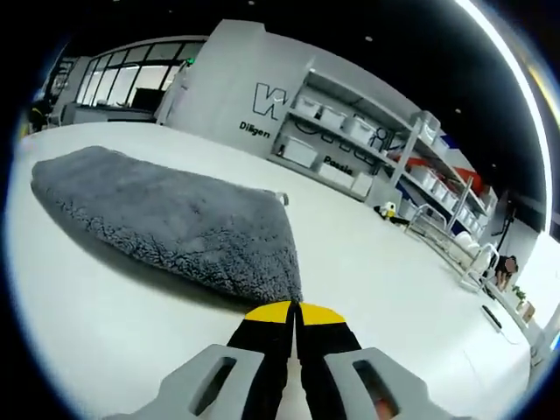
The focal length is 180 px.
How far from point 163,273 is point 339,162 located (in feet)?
8.877

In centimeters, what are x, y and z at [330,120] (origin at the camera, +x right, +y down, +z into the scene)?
(45.5, -114.0, 190.0)

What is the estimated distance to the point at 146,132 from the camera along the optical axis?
0.489 meters

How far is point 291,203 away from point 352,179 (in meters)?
2.037

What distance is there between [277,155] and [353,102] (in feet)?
4.174

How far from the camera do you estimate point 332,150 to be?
2481 mm

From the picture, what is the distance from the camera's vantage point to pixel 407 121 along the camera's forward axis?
228.6 cm

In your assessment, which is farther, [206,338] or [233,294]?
[233,294]

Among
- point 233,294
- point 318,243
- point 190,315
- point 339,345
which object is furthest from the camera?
point 318,243

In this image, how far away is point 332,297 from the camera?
160 millimetres

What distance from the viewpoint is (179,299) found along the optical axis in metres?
0.092

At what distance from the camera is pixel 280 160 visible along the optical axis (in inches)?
79.36

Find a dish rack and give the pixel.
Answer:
(442, 254)

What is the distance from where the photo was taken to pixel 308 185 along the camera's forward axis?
693 millimetres

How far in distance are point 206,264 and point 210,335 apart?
4.5 centimetres

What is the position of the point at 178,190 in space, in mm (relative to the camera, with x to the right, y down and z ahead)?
(-106, -26, 149)

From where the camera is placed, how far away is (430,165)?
249.9 centimetres

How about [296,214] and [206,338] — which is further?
[296,214]
